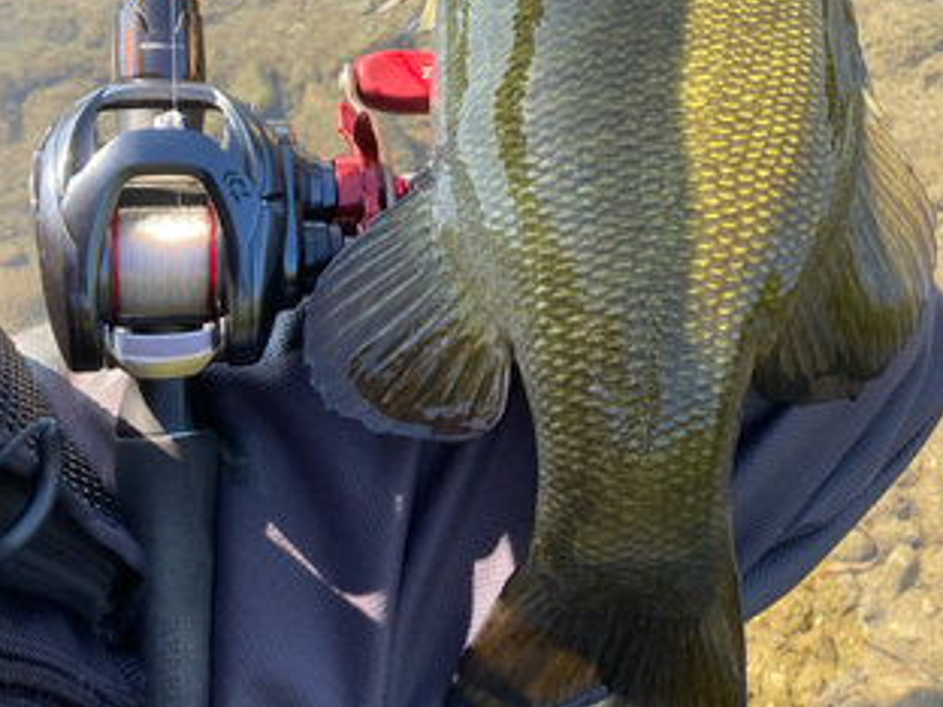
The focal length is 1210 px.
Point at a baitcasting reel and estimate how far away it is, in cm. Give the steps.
Pixel: (197, 200)
Endpoints: (52, 315), (406, 52)
Span in pixels = √((406 − 52)² + (315 − 52)²) = 441 px
Physical span ≈ 12.0 cm
Depth = focal length × physical span / span in pixels = 1210 × 12.0 / 441 = 32.9 cm
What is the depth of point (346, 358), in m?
0.355
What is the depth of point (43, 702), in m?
0.299
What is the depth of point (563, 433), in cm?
34.5
